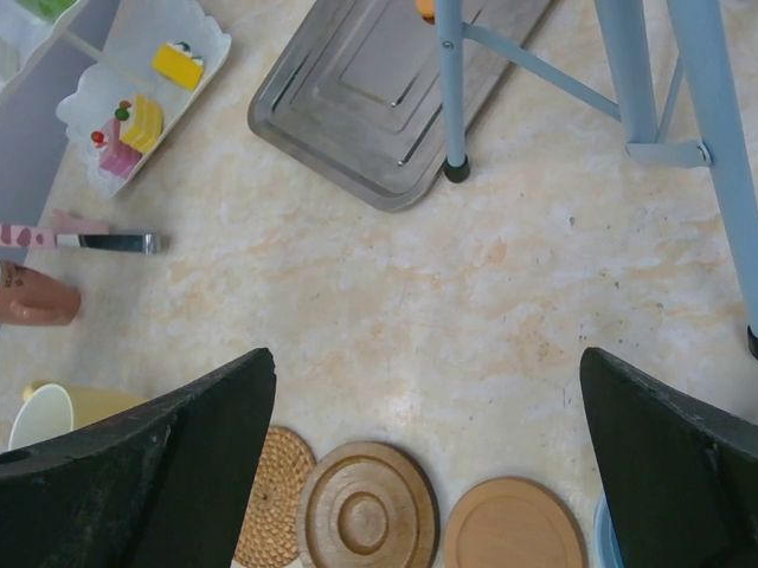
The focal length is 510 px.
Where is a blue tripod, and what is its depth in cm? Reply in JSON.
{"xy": [718, 153], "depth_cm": 18.5}
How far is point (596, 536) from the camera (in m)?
0.289
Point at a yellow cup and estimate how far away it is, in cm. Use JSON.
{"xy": [62, 407], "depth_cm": 40.2}
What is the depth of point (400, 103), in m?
0.460
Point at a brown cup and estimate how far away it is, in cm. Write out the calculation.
Pixel: (13, 295)
Edges: (18, 325), (24, 267)
Span in pixels = sqrt((24 - 18)^2 + (325 - 267)^2) = 58 px
Actual span: about 6.2 cm
Distance from the camera = focal length * actual span / span in pixels = 510 * 6.2 / 58 = 54.5 cm
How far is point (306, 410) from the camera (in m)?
0.415
